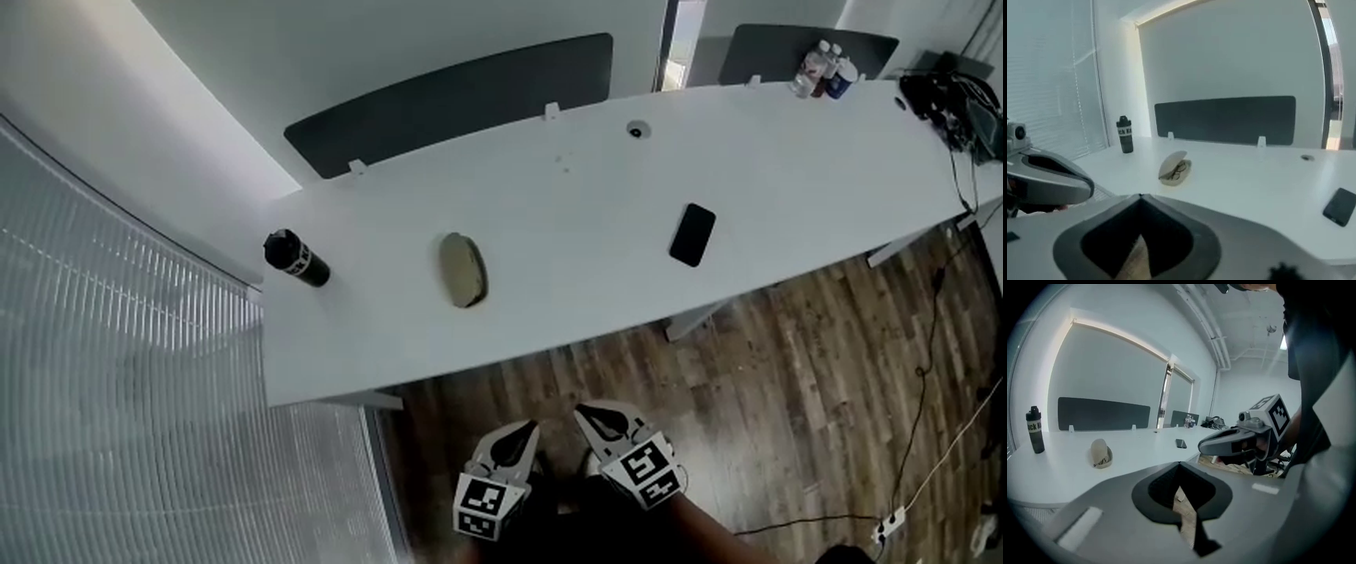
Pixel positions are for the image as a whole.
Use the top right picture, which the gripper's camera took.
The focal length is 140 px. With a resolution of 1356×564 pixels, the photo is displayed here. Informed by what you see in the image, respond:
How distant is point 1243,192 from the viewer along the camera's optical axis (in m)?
0.43

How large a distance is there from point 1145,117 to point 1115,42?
68.0 centimetres

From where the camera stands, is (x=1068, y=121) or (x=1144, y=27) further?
(x=1144, y=27)

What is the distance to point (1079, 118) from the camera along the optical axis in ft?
2.27

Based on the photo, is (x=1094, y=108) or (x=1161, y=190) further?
(x=1094, y=108)

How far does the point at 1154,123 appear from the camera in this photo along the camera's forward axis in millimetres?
1192

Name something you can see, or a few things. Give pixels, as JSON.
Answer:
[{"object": "glasses", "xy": [1176, 169]}]

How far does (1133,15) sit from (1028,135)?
118.4 cm

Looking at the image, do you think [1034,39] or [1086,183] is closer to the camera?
[1086,183]

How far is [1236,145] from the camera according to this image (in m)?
0.77

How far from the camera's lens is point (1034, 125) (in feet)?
1.51

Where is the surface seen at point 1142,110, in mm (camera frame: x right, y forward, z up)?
(-329, 1154, 252)

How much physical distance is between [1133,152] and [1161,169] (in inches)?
13.99

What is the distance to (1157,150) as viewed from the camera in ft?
2.56

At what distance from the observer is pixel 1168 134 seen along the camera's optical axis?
94.0cm

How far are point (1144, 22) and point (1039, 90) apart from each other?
3.324 ft

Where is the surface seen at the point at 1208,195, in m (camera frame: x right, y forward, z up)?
(0.084, 0.425, -0.168)

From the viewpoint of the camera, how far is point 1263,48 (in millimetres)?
726
